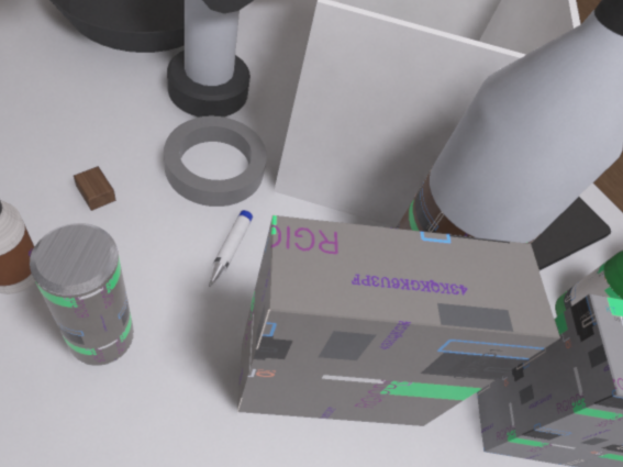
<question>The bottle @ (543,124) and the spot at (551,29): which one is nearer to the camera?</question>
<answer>the bottle @ (543,124)</answer>
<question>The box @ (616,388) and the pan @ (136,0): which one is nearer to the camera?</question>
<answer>the box</answer>
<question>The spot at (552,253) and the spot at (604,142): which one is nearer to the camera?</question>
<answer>the spot at (604,142)</answer>
